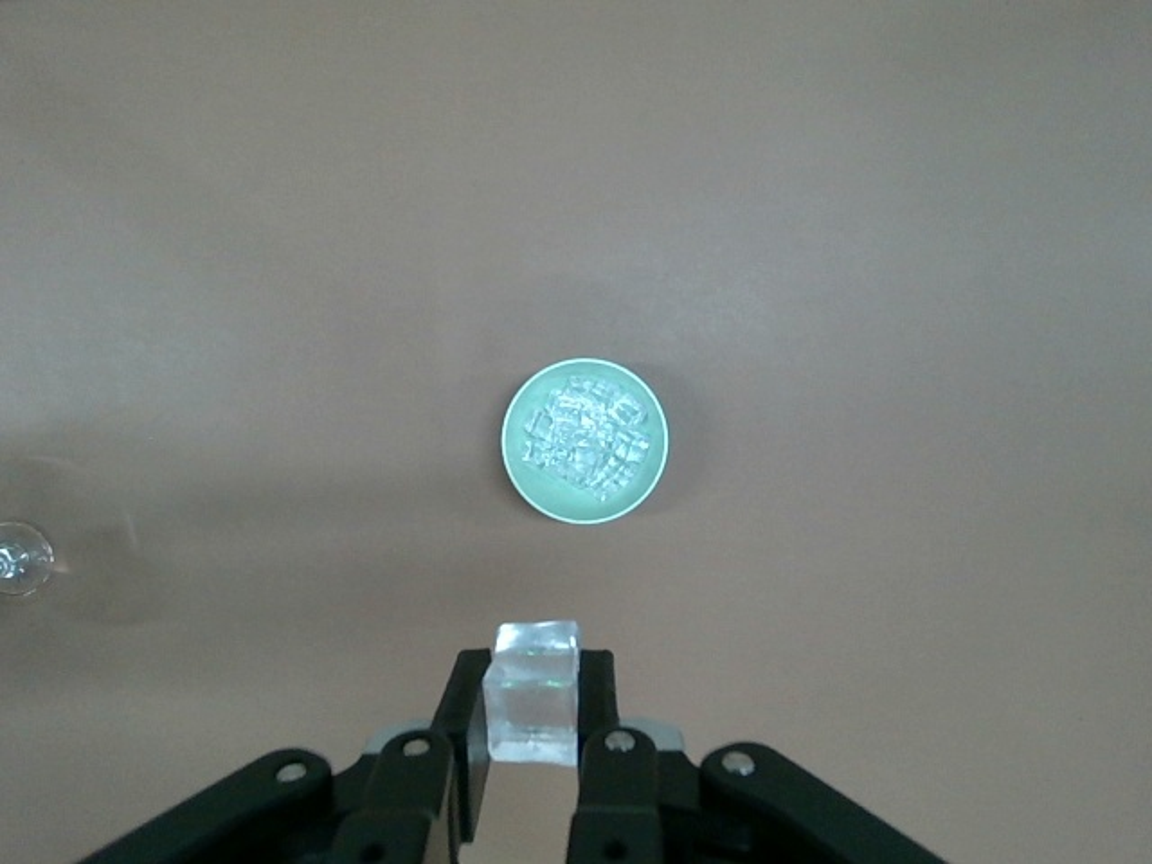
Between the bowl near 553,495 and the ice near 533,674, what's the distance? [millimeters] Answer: Just about 454 mm.
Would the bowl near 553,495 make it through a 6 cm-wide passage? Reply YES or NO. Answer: NO.
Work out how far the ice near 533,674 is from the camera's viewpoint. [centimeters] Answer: The depth is 13.9 cm.
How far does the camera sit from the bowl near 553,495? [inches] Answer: Estimated at 23.3 in.
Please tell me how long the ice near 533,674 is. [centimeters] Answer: 2.9 cm, roughly.
